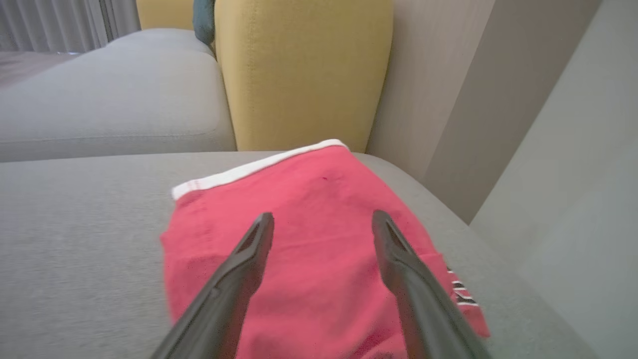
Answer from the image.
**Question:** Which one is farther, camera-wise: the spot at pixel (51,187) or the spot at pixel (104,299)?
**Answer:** the spot at pixel (51,187)

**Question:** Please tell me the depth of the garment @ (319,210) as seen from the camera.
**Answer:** 14.9 cm

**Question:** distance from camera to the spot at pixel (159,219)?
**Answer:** 23.3 cm

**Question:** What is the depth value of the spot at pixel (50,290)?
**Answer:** 16.3 cm

